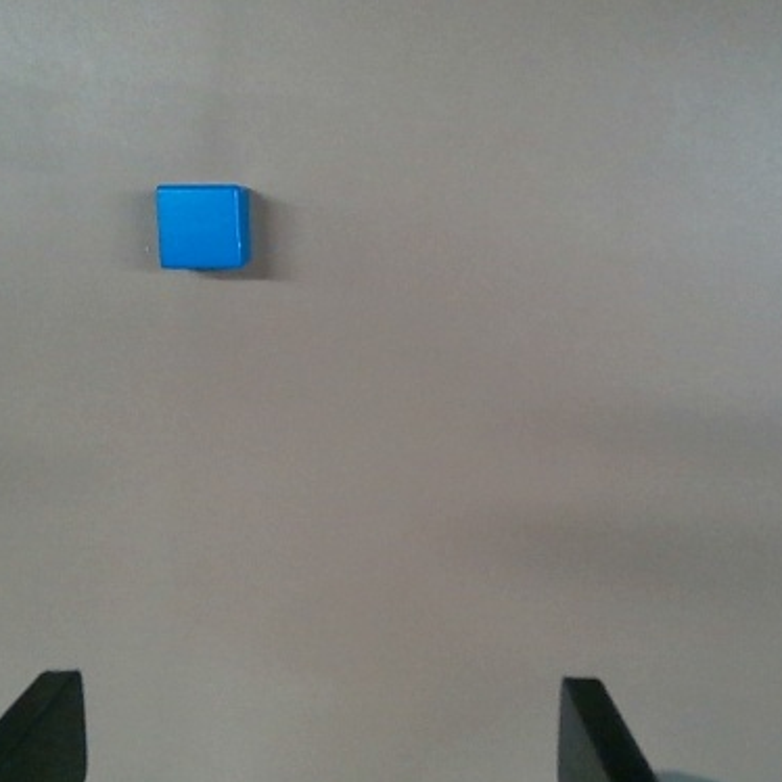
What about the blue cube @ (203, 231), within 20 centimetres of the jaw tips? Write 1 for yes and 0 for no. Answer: 0
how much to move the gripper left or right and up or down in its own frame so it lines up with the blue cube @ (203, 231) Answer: 9.5 centimetres to the left, 12.5 centimetres up
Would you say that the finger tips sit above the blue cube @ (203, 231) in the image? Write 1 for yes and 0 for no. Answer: 0
